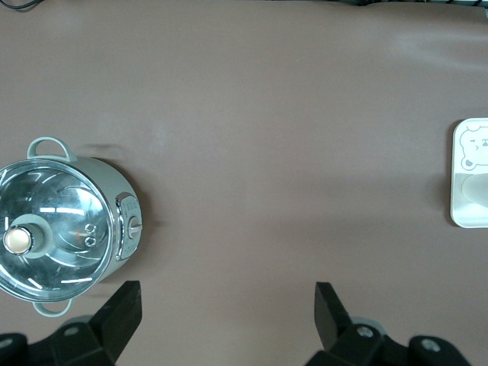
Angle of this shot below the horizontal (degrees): 86
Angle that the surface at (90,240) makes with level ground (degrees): 7
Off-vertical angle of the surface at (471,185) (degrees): 78
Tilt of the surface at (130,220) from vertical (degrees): 7
